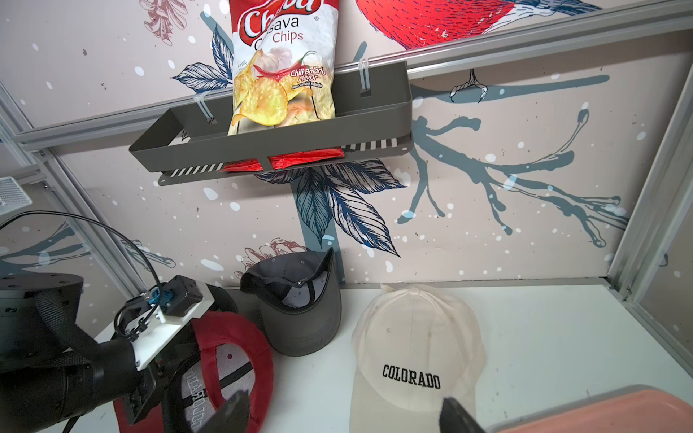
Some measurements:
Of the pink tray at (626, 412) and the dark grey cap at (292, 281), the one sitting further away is the dark grey cap.
